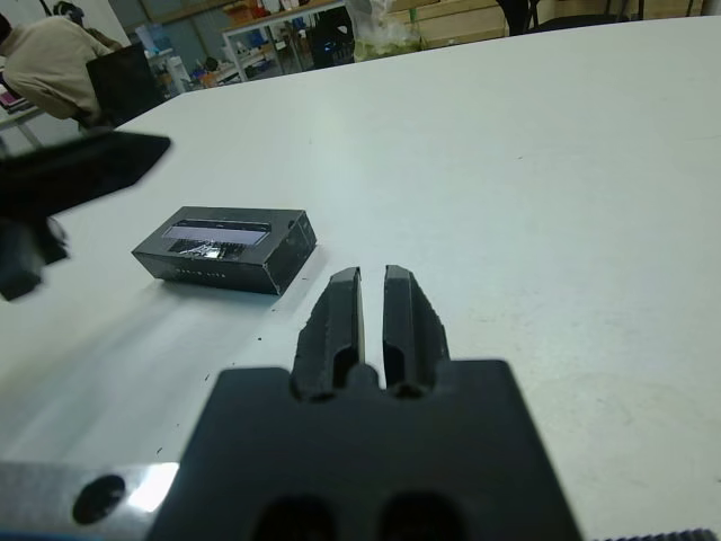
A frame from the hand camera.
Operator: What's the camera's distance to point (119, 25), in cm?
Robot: 309.8 cm.
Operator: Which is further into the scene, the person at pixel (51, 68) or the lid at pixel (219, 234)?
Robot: The person.
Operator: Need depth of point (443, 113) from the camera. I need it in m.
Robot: 0.354 m.
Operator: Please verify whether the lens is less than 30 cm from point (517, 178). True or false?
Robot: True.
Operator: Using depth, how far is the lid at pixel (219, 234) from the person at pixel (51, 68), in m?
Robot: 2.297 m.
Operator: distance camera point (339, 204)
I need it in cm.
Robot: 26.8 cm.
